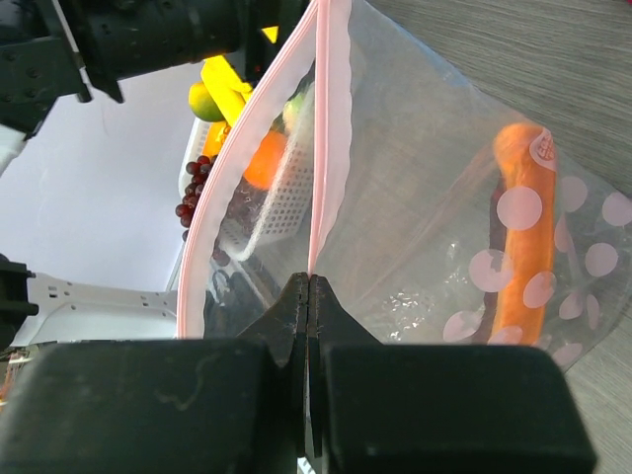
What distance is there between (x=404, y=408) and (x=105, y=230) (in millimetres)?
822

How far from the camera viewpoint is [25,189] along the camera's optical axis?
623 mm

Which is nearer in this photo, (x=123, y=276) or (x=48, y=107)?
(x=48, y=107)

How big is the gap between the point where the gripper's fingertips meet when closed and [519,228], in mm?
96

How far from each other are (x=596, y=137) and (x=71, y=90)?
409 mm

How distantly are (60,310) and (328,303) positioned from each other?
1.288ft

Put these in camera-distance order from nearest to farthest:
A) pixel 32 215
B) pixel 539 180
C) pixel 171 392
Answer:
pixel 171 392
pixel 539 180
pixel 32 215

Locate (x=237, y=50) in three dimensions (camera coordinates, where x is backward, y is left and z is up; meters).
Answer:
(-0.323, 0.067, 0.156)

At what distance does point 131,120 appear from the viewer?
0.655m

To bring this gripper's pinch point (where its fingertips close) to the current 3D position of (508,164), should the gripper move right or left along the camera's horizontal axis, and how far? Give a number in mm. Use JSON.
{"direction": "right", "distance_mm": 85}

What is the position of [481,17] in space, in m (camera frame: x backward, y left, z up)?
(-0.407, -0.174, 0.233)

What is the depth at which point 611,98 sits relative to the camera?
12.64 inches

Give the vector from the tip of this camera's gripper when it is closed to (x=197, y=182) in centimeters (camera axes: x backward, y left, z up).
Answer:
(-42.0, 17.5, 9.8)

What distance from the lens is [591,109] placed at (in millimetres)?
331

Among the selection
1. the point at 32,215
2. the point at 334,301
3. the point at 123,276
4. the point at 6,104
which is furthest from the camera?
the point at 123,276

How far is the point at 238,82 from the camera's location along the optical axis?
0.494 meters

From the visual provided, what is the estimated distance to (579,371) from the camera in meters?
0.323

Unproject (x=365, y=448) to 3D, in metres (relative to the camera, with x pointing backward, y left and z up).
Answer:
(-0.030, -0.004, -0.016)

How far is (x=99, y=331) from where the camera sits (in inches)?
17.24

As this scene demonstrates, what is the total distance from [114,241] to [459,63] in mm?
687

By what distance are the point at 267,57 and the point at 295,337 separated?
297 mm

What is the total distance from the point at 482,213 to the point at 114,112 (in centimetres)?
64.5

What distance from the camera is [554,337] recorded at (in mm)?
225

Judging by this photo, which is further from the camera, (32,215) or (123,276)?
(123,276)

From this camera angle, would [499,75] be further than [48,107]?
Yes

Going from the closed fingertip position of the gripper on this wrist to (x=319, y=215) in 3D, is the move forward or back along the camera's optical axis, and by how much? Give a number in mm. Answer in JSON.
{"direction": "back", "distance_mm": 49}

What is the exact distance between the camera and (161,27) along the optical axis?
0.270 meters
